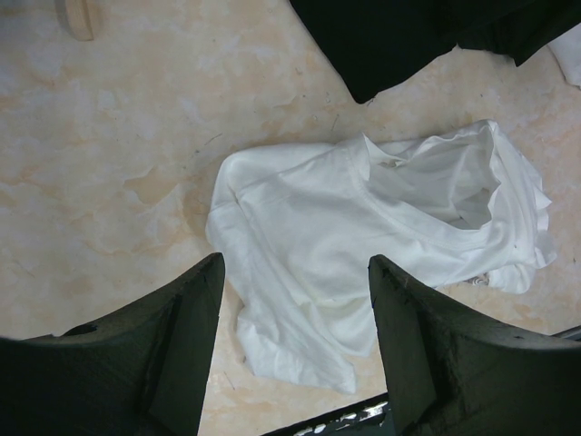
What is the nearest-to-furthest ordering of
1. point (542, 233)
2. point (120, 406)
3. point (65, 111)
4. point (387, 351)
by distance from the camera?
point (120, 406) < point (387, 351) < point (65, 111) < point (542, 233)

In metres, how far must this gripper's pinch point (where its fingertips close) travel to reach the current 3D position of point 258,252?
0.133

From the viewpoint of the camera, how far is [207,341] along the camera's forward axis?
0.407 ft

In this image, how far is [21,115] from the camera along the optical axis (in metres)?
0.278

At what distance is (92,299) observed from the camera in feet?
0.958

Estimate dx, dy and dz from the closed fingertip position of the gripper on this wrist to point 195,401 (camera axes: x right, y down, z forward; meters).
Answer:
(-0.032, 0.038, -0.039)

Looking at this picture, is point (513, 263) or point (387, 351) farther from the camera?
point (513, 263)

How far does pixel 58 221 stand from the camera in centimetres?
28.5

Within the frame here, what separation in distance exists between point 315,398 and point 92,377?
1.099 ft

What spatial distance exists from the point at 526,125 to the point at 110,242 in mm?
484

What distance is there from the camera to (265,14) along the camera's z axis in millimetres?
338

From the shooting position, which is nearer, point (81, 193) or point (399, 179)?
point (81, 193)

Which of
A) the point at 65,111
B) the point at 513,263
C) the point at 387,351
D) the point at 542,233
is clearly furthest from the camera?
the point at 542,233

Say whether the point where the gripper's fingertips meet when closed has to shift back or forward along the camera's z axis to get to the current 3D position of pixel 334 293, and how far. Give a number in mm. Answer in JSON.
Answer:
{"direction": "forward", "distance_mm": 140}

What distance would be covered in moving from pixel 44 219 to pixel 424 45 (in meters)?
0.397

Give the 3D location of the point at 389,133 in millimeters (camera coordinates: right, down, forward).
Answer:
(101, -91, 378)

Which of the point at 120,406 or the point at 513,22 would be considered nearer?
the point at 120,406

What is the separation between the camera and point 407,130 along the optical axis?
38.4cm

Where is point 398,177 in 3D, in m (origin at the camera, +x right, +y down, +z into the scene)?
(0.105, -0.041, 0.358)

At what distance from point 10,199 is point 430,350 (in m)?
0.324

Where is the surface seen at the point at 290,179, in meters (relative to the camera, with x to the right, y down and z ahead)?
(-0.004, -0.033, 0.297)

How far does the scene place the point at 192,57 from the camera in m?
0.318

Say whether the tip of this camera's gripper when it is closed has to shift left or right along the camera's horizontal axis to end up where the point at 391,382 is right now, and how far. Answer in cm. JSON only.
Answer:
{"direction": "right", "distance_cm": 3.1}

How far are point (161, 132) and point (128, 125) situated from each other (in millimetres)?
27

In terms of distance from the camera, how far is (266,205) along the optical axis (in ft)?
0.954

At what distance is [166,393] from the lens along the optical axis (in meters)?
0.087

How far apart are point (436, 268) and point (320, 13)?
266mm
